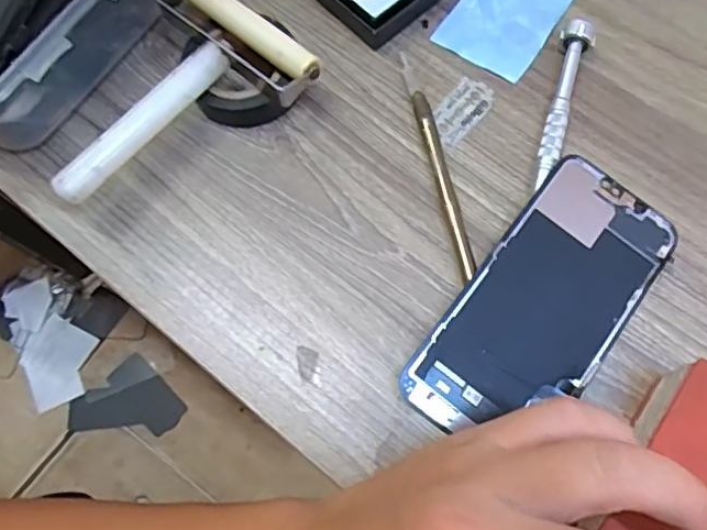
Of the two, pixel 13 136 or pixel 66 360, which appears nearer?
pixel 13 136

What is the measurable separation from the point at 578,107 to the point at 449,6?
0.301ft

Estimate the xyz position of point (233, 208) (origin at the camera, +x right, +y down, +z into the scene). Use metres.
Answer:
(-0.057, -0.027, 0.311)

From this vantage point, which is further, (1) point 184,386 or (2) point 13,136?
(1) point 184,386

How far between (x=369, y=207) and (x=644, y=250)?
0.132m

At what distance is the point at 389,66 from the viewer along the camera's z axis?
1.084 feet

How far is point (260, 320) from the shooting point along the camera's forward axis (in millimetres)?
291

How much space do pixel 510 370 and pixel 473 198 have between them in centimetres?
8.7

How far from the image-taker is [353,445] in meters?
0.272

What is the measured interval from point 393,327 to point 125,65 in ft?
0.650

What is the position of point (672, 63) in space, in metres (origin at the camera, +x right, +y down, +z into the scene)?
(0.171, -0.108, 0.320)

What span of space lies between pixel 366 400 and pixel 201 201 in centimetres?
12.5

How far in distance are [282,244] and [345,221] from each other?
0.105ft

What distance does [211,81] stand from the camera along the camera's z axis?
1.014 feet

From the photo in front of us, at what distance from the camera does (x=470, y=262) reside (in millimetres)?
286

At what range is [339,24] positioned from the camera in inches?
13.43

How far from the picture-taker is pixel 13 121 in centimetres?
30.4

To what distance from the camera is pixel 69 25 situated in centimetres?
29.5

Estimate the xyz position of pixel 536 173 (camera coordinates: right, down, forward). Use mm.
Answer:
(89, -45, 300)

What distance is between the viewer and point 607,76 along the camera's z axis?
320mm

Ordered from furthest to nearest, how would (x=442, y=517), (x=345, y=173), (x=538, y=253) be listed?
(x=345, y=173) > (x=538, y=253) > (x=442, y=517)

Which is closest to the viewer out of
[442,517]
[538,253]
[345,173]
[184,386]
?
[442,517]

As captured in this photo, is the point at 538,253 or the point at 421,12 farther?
the point at 421,12
